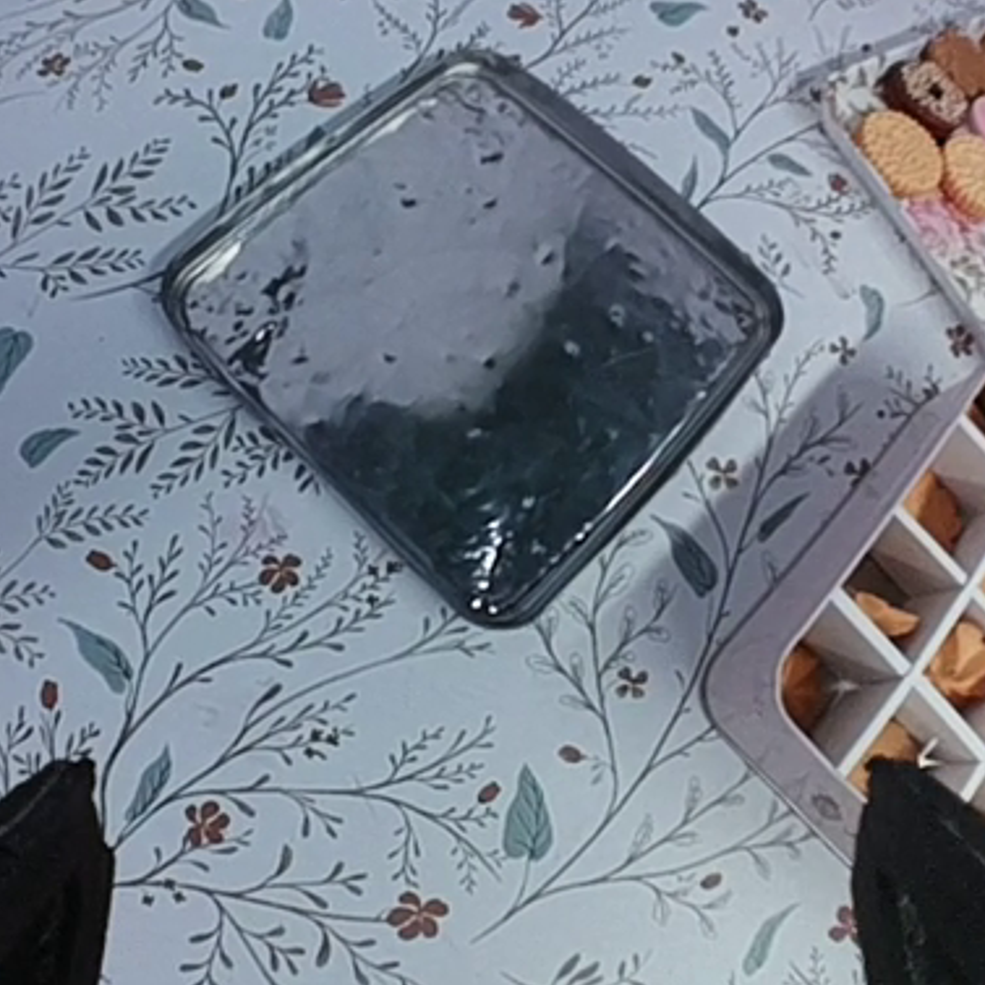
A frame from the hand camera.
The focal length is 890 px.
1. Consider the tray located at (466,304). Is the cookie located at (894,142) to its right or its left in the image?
right
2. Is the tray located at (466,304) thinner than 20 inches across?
yes
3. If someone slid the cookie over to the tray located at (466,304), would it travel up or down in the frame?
down
